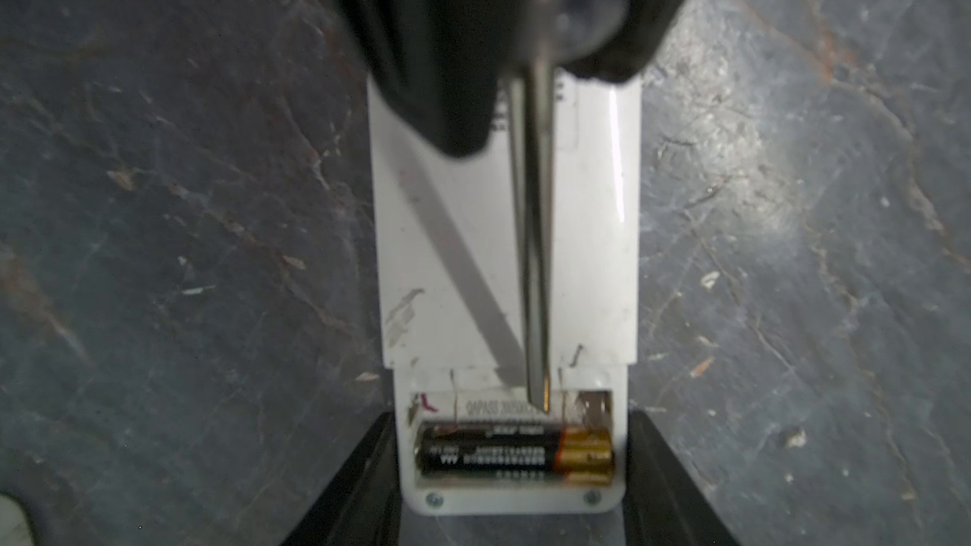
**Question:** How far is the battery @ (522, 452) from where the fingertips are?
**Answer:** Approx. 0.8 centimetres

